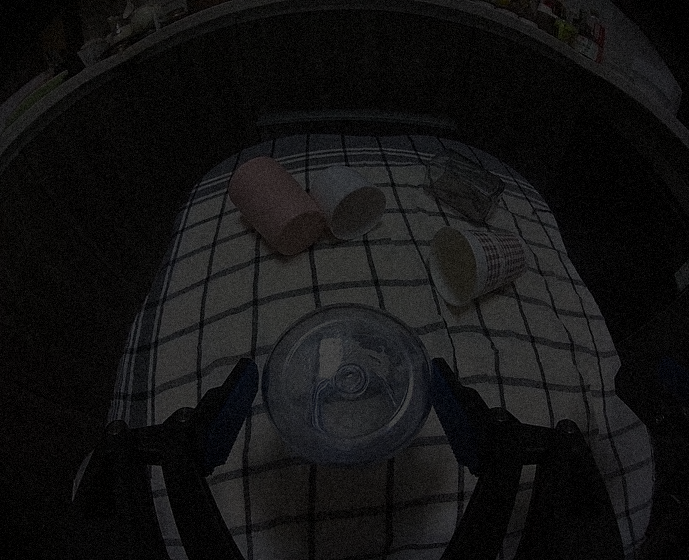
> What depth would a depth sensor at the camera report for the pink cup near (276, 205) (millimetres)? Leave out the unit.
241
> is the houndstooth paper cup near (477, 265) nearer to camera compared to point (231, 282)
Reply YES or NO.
YES
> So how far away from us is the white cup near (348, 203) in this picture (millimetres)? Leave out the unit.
247
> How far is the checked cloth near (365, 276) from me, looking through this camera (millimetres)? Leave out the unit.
266
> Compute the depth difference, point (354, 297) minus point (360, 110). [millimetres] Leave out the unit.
-359
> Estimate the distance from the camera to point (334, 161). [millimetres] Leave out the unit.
378
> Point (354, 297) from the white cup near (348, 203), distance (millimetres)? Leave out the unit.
92
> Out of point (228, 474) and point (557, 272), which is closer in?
point (228, 474)
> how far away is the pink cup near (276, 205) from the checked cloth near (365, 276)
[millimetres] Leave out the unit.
114
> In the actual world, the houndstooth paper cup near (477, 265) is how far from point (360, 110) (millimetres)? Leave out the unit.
644
